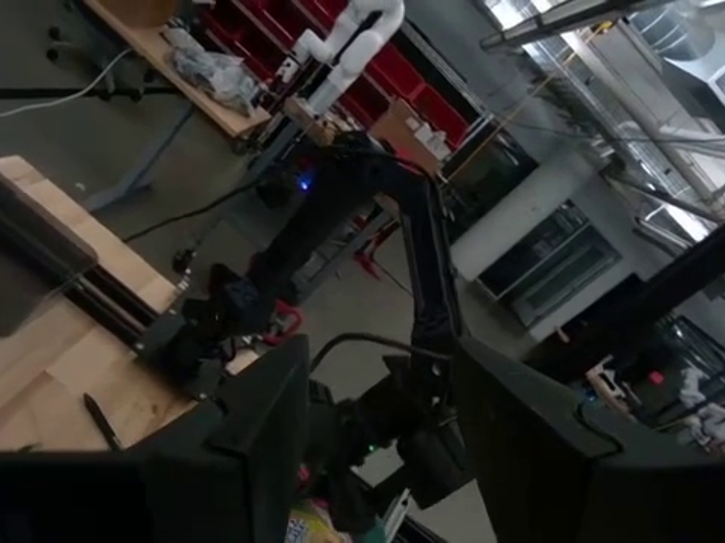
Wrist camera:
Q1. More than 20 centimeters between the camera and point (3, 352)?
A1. Yes

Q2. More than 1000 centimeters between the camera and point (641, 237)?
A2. No

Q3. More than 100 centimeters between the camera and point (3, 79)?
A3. Yes

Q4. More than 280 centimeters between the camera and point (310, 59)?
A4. No

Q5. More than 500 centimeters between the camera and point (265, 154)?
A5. No

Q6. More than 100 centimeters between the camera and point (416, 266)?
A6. No

